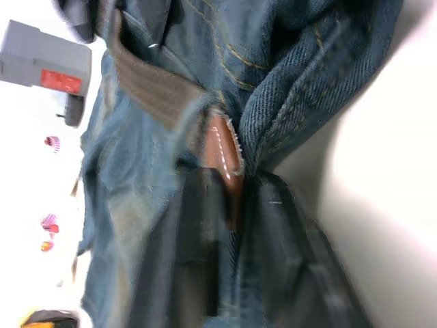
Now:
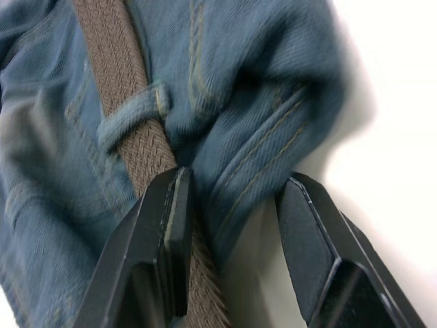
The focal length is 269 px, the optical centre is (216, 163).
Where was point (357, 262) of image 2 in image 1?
on the gripper
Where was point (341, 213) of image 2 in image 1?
on the gripper
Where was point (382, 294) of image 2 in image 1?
on the gripper
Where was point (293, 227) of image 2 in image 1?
on the gripper
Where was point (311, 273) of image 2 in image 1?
on the gripper
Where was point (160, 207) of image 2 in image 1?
on the gripper
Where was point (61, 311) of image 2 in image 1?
out of view
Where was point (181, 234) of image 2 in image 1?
on the gripper
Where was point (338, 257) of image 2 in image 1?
on the gripper
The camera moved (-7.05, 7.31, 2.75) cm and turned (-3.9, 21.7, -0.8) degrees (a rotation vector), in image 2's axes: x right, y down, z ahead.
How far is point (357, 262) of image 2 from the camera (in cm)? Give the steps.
Same point in image 1: it moves with the camera, so can't triangulate
Depth by eye ≈ 5.7 cm
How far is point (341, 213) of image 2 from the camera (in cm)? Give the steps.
Same point in image 1: it moves with the camera, so can't triangulate
Depth by eye ≈ 6.8 cm
